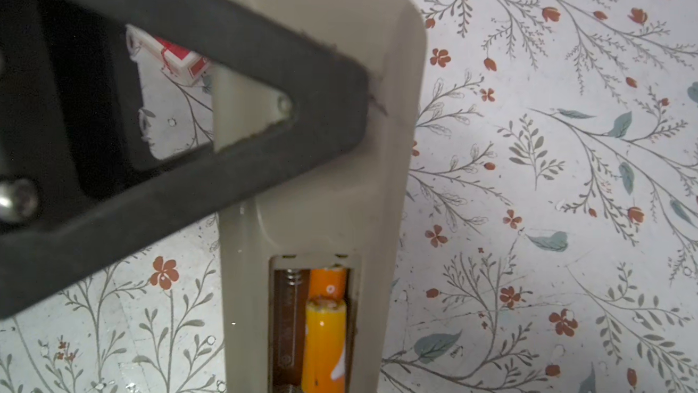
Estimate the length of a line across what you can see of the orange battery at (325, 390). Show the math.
Physical size ≈ 1.1 cm
Edge pixels: (303, 390), (344, 391)
Size in the image = √((344 − 303)² + (391 − 390)²) = 41 px
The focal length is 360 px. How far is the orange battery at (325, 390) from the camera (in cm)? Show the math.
Depth = focal length × physical size ÷ size in the image = 360 × 1.1 ÷ 41 = 9.7 cm
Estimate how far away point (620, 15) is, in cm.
29.6
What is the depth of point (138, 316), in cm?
21.9
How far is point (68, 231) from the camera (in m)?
0.062
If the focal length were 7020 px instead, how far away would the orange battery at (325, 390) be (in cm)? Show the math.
Depth = focal length × physical size ÷ size in the image = 7020 × 1.1 ÷ 41 = 188.3 cm
